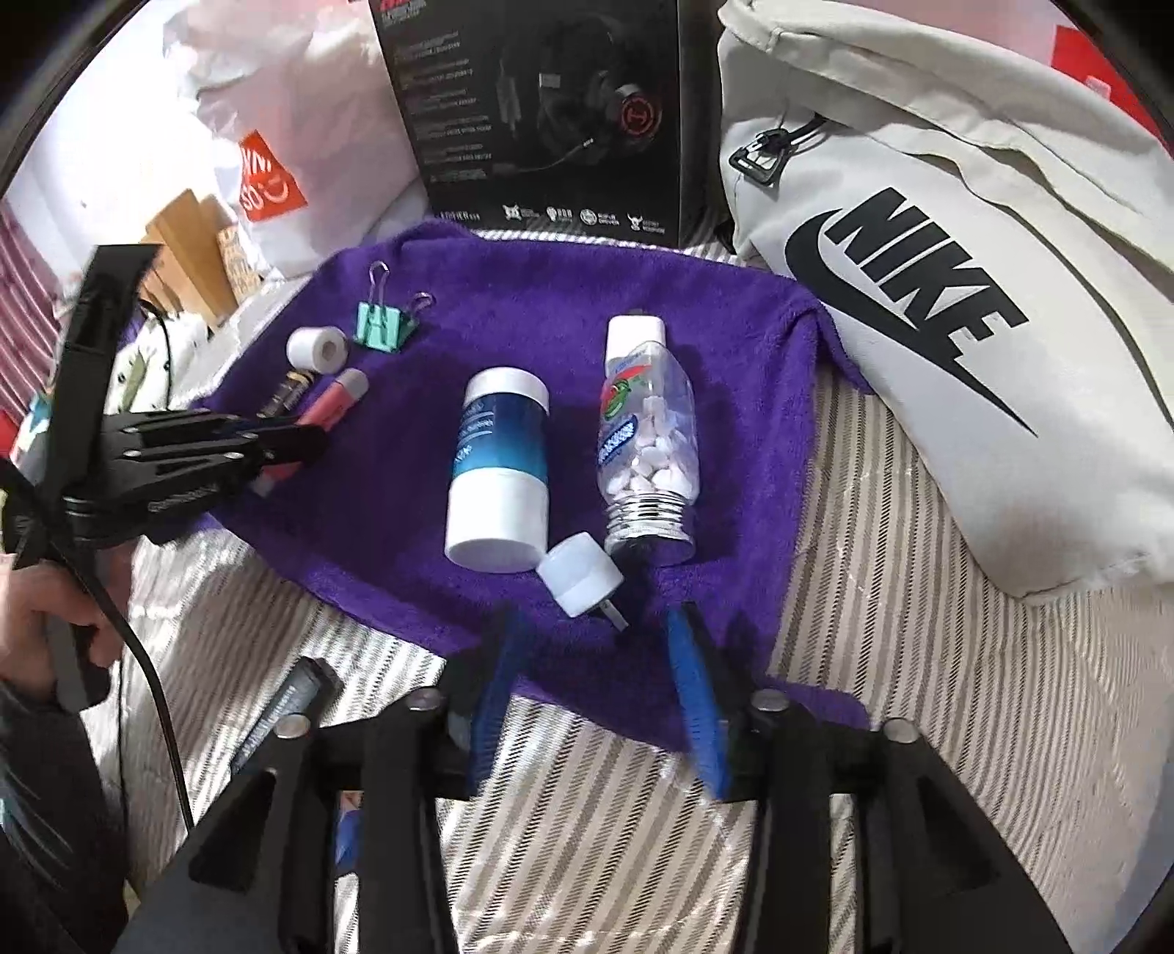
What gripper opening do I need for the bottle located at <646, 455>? 3.6 cm or so.
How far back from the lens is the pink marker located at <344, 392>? 21.3 cm, roughly.
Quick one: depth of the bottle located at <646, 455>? Close to 15.0 cm.
